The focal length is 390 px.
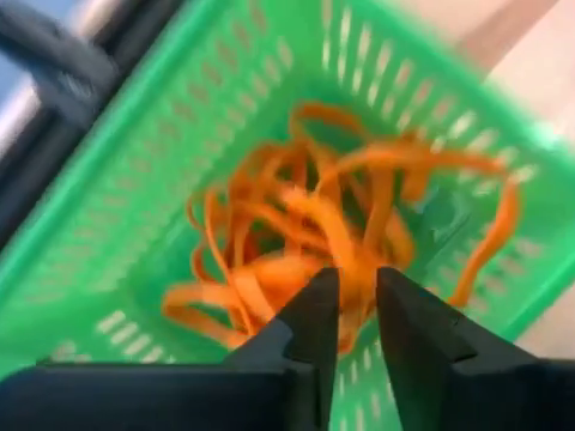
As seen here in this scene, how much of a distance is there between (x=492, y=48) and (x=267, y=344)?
0.133m

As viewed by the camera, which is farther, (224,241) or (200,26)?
(224,241)

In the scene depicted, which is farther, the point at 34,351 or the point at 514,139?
the point at 34,351

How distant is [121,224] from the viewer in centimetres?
13.8

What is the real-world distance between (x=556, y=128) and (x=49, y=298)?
0.607ft

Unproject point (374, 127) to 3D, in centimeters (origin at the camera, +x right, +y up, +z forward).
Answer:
(3.1, 3.1, 13.5)

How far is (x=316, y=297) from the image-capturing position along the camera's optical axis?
0.083m

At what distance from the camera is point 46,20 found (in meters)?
0.144

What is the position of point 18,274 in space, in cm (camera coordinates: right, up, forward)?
(-7.6, -1.7, 11.8)

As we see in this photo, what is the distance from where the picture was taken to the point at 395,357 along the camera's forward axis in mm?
81

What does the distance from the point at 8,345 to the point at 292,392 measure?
126 millimetres

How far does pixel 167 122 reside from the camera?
12.7 centimetres

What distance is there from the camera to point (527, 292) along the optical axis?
87 millimetres

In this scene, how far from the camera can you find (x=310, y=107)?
0.138 m

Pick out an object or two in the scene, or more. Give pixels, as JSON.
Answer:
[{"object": "green rectangular plastic mesh basket", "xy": [132, 180]}]

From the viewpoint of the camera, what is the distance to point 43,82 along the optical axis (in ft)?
0.449

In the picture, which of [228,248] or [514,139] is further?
[228,248]

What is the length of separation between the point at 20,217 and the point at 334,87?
13.1 centimetres
